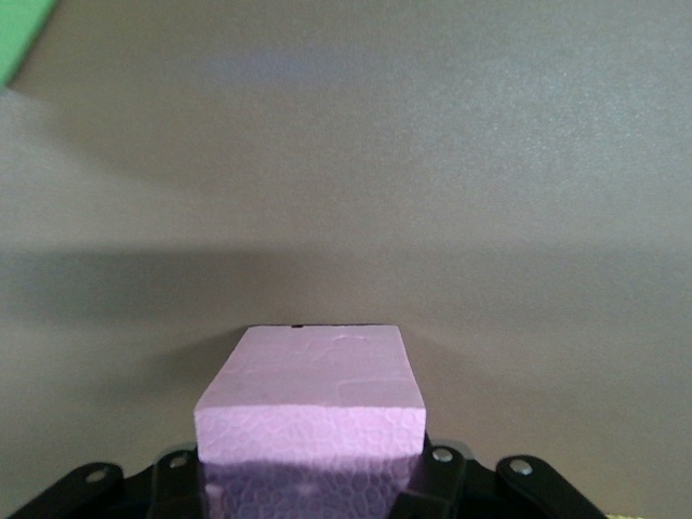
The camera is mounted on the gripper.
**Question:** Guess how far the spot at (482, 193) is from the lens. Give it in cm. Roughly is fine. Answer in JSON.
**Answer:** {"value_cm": 17}

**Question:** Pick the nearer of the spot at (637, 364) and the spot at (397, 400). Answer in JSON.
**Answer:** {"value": "spot at (397, 400)"}

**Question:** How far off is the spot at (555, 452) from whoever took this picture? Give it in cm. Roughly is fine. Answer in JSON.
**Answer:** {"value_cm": 18}

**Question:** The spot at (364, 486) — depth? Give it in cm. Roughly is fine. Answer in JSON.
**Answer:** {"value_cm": 11}

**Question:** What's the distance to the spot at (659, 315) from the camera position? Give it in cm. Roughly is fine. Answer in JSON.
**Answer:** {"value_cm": 17}

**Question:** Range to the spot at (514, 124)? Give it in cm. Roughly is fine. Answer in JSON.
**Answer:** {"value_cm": 16}

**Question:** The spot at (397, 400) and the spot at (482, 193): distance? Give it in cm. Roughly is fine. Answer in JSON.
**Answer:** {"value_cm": 9}

